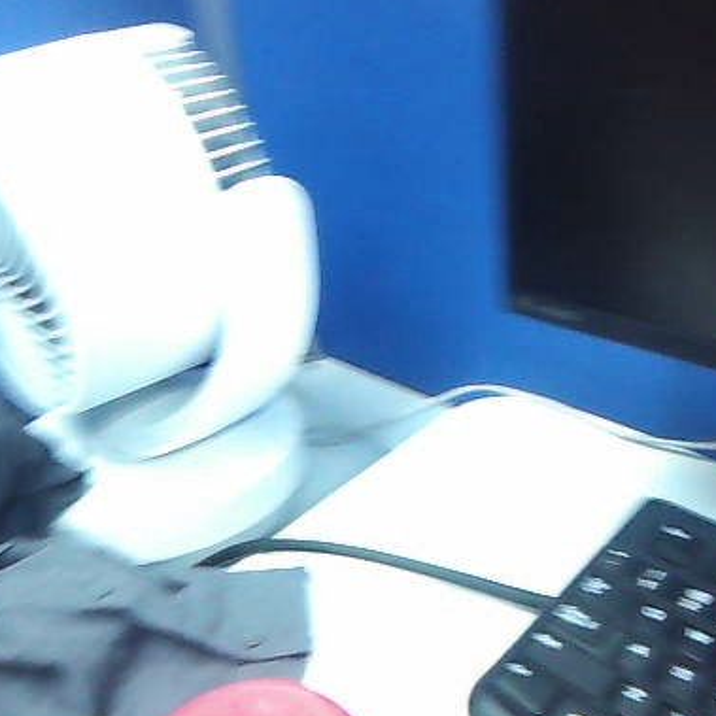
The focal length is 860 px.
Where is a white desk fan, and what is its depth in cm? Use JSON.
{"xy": [112, 238], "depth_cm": 42.5}
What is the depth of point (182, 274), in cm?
45.2
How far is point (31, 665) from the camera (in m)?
0.37
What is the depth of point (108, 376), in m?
0.47
